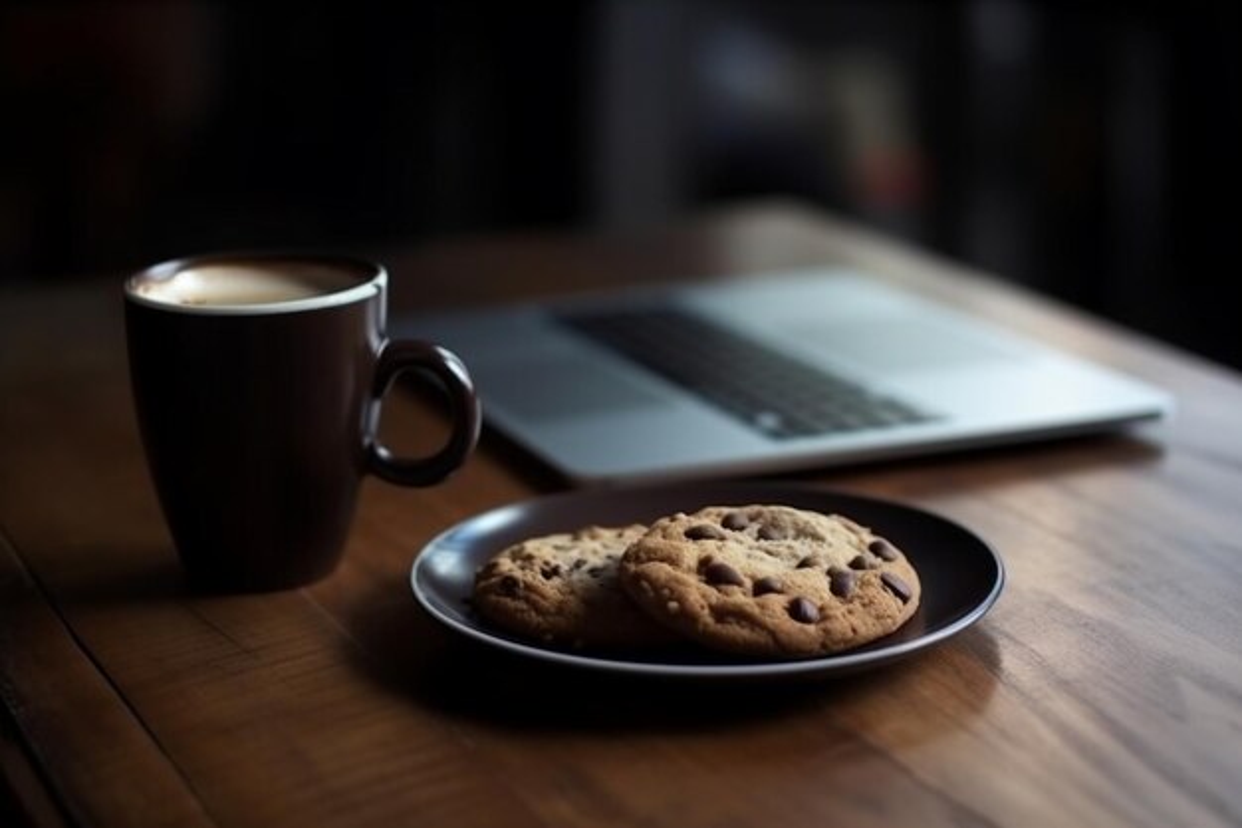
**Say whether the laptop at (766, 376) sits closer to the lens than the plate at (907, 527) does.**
Nope.

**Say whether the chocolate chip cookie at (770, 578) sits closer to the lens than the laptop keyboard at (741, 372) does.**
Yep.

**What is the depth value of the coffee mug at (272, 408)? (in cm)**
87.1 cm.

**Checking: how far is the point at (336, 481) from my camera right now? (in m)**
0.896 m.

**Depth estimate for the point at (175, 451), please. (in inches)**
34.6 in.

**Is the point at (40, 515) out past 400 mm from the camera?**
Yep.

